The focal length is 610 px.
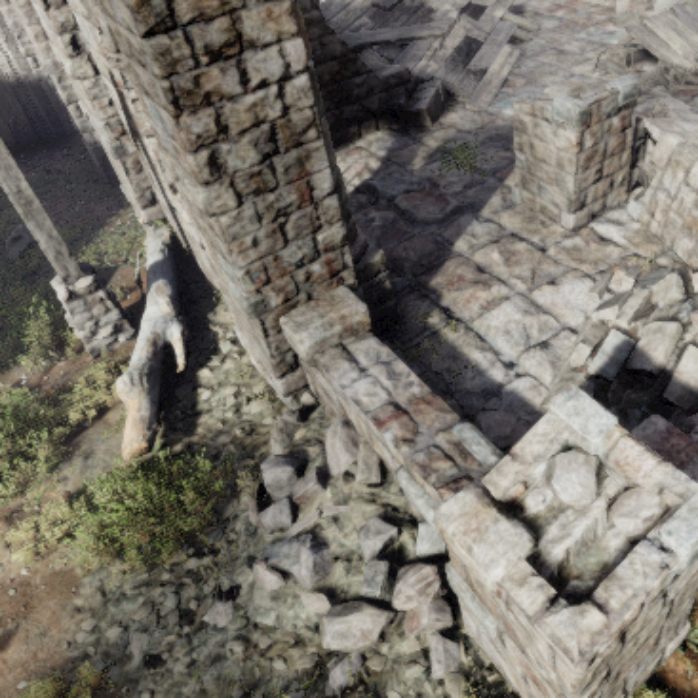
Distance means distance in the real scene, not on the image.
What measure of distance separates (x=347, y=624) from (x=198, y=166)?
4251 mm

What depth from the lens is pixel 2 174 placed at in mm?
8163

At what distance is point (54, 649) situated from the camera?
6.57 metres

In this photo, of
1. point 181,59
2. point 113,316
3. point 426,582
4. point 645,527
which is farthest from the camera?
point 113,316

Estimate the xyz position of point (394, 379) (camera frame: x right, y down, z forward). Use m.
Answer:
(0.52, 0.29, 6.50)

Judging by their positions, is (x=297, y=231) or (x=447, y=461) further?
(x=297, y=231)

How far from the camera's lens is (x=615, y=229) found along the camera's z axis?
29.2ft

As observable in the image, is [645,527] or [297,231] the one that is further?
[297,231]

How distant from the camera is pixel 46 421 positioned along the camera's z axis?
8.82 meters

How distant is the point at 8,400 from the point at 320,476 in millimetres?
4854

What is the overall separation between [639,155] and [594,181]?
128cm

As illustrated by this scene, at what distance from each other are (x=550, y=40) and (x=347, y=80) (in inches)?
274

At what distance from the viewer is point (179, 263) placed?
38.4ft

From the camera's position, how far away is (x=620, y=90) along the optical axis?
7.79m

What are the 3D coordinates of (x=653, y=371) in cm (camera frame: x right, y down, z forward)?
(331, 24, 623)

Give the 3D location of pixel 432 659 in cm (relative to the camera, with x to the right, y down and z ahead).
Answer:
(76, 261, 543)

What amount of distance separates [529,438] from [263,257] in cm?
348

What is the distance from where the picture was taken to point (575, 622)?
3.56m

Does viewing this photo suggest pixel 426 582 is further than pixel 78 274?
No

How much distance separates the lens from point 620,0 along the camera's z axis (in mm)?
15205

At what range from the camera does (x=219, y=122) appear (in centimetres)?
553

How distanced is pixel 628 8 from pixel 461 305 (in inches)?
500

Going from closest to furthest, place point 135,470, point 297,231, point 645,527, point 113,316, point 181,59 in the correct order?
point 645,527 → point 181,59 → point 297,231 → point 135,470 → point 113,316
